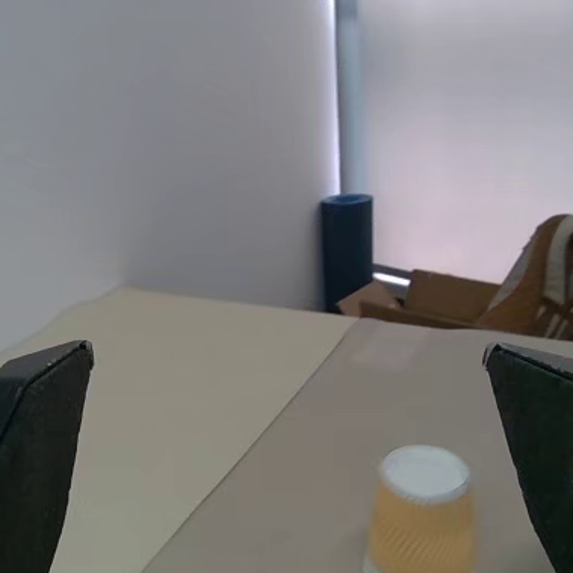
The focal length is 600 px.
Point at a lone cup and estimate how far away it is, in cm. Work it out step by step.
Location: (419, 535)
Edge pixels: (368, 532), (475, 532)
Size in pixels = 475 - 368 = 107 px
Real size ≈ 6.3 cm
Depth = focal length * real size / size in pixels = 600 * 6.3 / 107 = 35.3 cm
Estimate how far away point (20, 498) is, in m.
0.07
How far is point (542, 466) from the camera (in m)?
0.09
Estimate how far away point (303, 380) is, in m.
0.64
